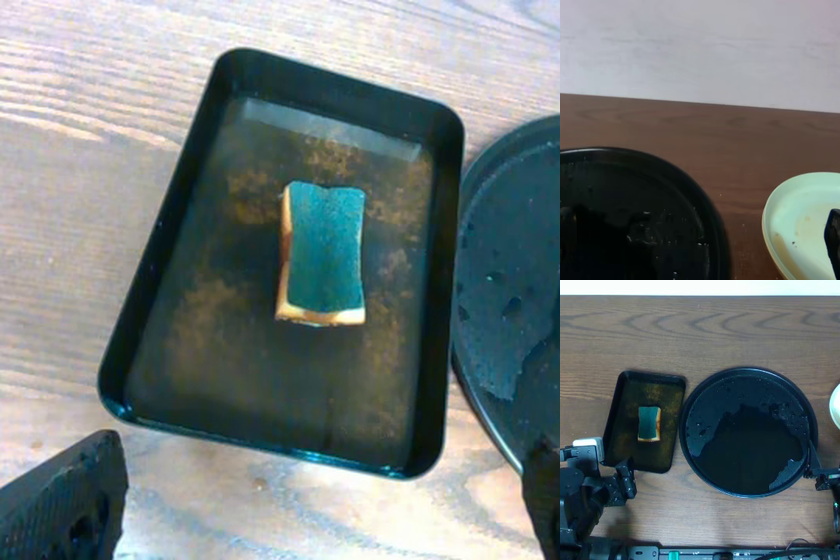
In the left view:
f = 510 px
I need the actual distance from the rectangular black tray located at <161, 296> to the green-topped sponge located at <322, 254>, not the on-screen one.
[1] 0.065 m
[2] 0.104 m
[2] 0.104 m
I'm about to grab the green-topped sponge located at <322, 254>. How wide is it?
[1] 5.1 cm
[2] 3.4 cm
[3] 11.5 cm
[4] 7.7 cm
[1] 5.1 cm
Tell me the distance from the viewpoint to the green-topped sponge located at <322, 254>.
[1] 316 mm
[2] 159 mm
[1] 316 mm
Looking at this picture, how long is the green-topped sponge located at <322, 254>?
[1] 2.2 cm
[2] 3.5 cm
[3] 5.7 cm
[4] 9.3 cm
[4] 9.3 cm
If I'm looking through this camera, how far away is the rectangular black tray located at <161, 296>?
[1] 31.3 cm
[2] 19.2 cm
[1] 31.3 cm
